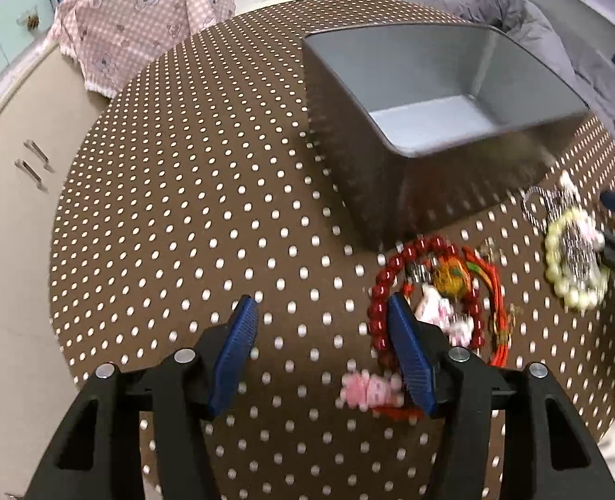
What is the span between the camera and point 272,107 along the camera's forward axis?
0.185m

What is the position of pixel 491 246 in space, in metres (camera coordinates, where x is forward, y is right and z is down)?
(0.129, 0.097, 0.000)

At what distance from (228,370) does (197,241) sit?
84mm

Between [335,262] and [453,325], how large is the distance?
62 millimetres

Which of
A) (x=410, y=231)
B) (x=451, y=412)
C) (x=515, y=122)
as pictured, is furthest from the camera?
(x=515, y=122)

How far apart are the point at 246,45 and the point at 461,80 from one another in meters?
0.215

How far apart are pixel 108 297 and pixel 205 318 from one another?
6.7cm

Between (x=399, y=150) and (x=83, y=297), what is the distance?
7.33 inches

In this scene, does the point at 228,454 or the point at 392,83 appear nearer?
the point at 228,454

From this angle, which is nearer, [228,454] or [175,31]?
[228,454]

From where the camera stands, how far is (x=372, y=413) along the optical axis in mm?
104

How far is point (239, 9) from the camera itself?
42.24 inches

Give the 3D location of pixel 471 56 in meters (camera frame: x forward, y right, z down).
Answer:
(0.142, 0.114, -0.134)

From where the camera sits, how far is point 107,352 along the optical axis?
0.398ft

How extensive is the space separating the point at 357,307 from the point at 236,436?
0.081 metres

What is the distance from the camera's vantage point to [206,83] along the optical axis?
0.212 meters

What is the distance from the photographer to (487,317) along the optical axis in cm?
11.4

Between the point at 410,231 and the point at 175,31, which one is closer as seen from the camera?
the point at 410,231

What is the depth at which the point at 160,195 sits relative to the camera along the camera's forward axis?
160 mm

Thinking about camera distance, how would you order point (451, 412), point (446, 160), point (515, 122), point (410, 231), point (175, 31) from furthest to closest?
point (175, 31), point (515, 122), point (410, 231), point (446, 160), point (451, 412)

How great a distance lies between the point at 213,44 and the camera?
0.822 feet

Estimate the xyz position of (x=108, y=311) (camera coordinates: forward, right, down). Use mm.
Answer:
(131, -113, 37)

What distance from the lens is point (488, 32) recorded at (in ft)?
0.399
